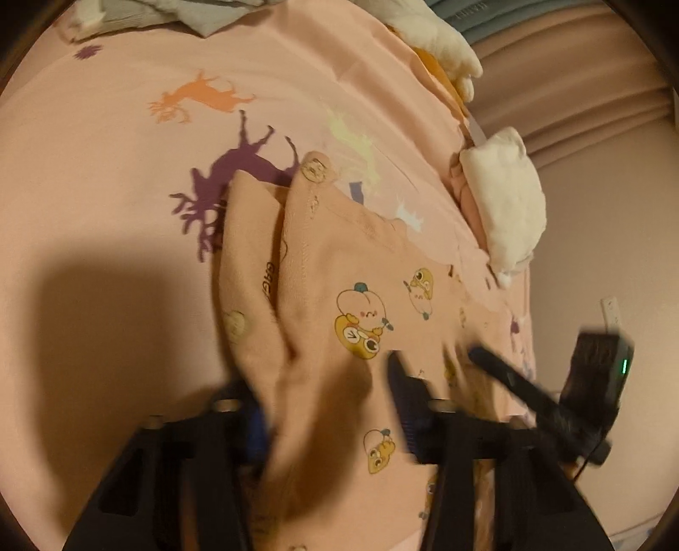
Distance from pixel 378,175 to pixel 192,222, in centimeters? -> 18.9
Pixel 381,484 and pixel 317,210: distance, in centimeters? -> 15.8
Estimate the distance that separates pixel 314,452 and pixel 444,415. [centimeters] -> 6.0
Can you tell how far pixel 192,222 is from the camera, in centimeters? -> 10.4
